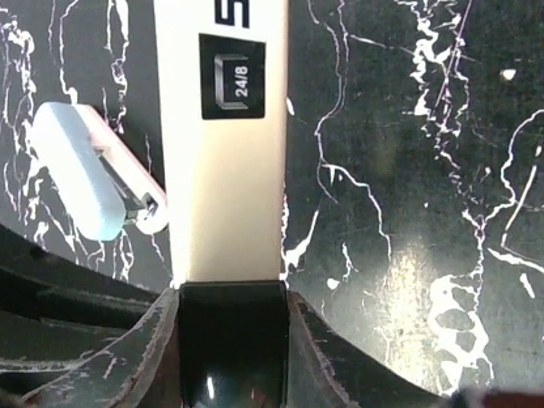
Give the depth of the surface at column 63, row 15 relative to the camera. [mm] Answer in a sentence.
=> Relative to the camera, the surface at column 63, row 15 sits at a depth of 352 mm.
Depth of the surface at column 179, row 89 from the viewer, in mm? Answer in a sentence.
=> The camera sees the surface at column 179, row 89 at a depth of 113 mm.
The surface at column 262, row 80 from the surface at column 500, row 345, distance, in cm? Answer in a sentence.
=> The vector from the surface at column 262, row 80 to the surface at column 500, row 345 has a length of 18.0 cm.
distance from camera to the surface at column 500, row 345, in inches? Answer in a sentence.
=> In this image, the depth of the surface at column 500, row 345 is roughly 9.1 in.
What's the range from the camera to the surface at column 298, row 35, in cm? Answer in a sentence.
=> The surface at column 298, row 35 appears at a camera distance of 26.5 cm.
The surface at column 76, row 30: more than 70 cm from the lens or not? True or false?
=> False.
